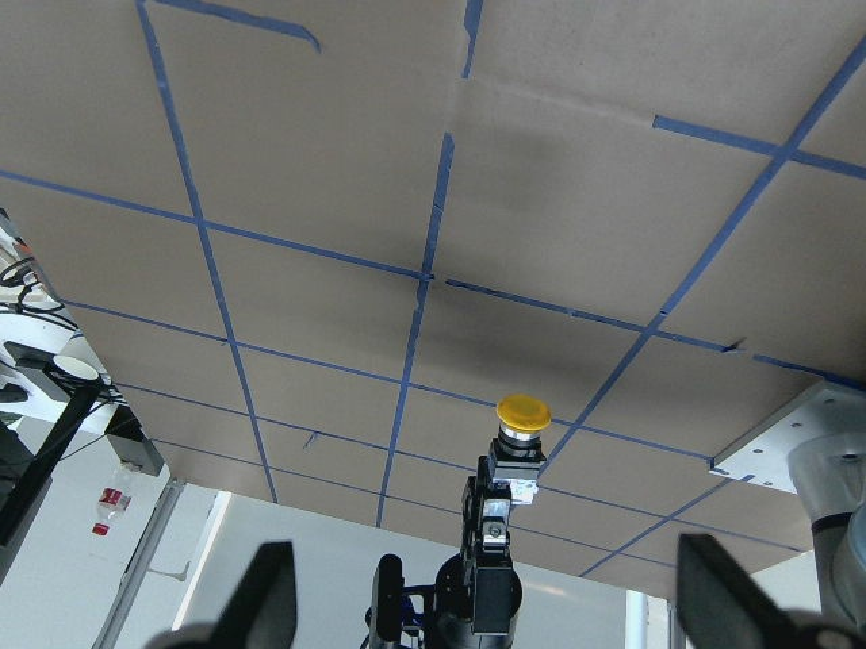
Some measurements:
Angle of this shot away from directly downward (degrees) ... 56
